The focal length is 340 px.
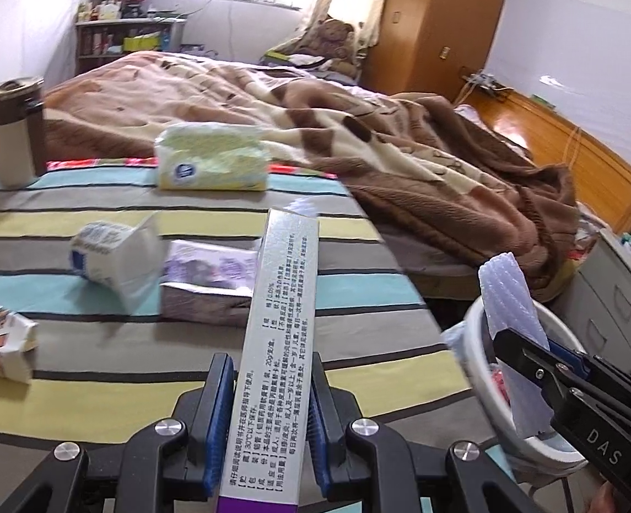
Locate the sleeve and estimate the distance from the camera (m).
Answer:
(512,308), 0.174 m

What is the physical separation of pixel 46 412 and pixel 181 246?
15.9cm

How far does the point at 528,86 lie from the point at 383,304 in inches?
78.01

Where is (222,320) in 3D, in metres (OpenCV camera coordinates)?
(-0.068, 0.047, 0.240)

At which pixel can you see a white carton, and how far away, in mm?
[116, 261], 202 mm

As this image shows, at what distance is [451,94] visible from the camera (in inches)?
75.36

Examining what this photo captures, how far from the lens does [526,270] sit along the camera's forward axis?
0.712 metres

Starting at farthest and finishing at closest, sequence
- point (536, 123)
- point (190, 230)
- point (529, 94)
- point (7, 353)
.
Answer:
point (529, 94) > point (536, 123) > point (190, 230) > point (7, 353)

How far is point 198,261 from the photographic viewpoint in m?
0.241

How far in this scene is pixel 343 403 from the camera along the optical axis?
8.8 cm

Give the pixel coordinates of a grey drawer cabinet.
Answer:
[614, 291]

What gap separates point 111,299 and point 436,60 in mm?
2210

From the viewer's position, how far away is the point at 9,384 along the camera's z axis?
0.145 metres

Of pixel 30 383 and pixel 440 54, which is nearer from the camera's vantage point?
pixel 30 383

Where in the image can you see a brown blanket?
[383, 137]

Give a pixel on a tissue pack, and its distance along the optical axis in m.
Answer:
(212, 159), 0.381 m

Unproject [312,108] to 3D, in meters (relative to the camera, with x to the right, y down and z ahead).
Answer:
(0.002, -0.363, 0.782)

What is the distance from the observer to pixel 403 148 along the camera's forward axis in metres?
0.942

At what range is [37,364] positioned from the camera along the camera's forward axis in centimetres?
16.6

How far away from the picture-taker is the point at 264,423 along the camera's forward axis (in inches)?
3.11

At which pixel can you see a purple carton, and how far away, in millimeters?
[209,280], 230 millimeters

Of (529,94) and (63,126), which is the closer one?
(63,126)

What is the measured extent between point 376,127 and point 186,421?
1010mm
